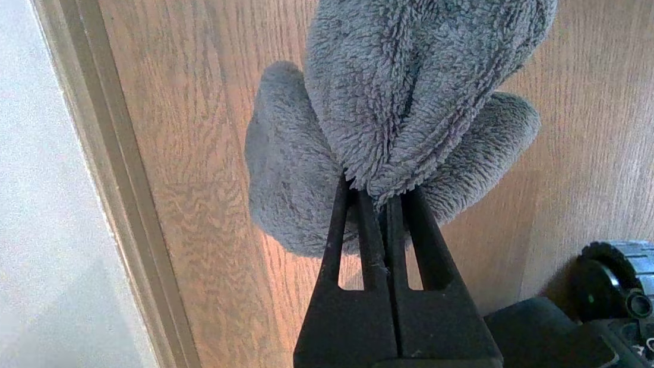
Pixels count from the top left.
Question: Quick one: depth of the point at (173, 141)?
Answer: 0.464 m.

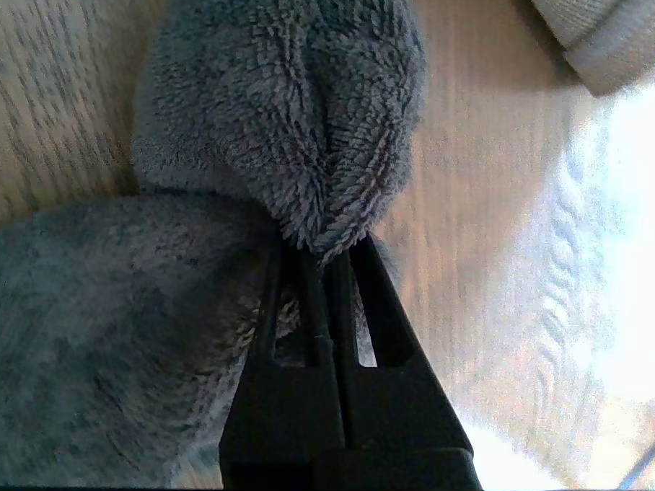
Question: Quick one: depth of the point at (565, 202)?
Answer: 0.320 m.

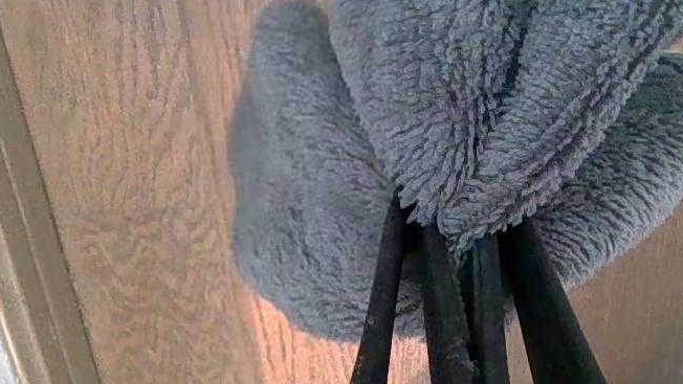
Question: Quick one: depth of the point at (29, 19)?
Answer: 0.448 m.

